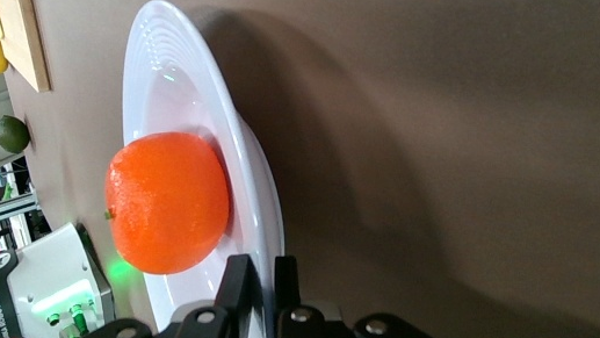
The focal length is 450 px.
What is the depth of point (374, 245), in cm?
17.6
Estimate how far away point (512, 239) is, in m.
0.129
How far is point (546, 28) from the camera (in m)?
0.109
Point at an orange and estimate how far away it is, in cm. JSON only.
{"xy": [166, 182], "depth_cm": 20.3}
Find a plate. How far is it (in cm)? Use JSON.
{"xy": [176, 91], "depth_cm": 23.2}
